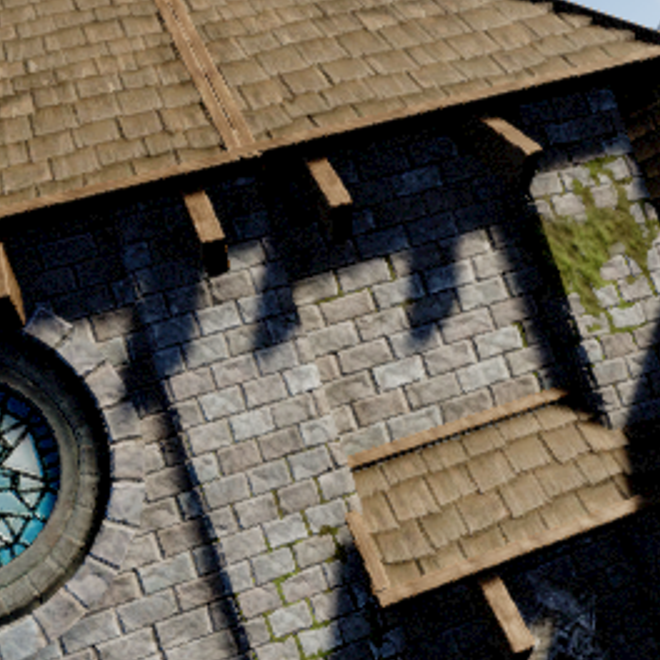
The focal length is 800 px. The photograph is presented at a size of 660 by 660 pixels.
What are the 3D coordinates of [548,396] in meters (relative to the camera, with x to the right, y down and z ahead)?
(1.63, 0.51, 5.89)

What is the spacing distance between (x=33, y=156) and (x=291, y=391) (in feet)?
7.53

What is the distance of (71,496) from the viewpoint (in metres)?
5.29

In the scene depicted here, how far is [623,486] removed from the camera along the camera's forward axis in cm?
544

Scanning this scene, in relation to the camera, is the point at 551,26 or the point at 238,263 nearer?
the point at 238,263

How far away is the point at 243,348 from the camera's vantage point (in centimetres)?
543

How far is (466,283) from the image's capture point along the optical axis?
6.01m

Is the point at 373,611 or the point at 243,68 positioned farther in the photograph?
the point at 243,68

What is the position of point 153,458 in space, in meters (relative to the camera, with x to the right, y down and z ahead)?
(-1.16, 0.87, 5.30)

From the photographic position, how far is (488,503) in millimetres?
5371

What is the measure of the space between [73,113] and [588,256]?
3852 mm

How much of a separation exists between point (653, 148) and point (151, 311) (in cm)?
474

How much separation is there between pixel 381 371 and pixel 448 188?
151 centimetres

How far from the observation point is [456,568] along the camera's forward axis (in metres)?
5.01

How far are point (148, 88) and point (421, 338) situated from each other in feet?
8.81

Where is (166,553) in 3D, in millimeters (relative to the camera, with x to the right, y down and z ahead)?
(-1070, 1484, 5184)

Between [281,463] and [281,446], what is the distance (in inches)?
4.6

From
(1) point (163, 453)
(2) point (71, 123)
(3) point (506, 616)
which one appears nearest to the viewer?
(3) point (506, 616)

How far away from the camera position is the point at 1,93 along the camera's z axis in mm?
5971

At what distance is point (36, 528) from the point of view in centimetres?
533

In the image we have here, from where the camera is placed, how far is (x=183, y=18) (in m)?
6.55

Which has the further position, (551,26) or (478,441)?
(551,26)

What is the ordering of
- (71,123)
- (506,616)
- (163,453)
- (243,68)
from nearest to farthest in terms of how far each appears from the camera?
1. (506,616)
2. (163,453)
3. (71,123)
4. (243,68)
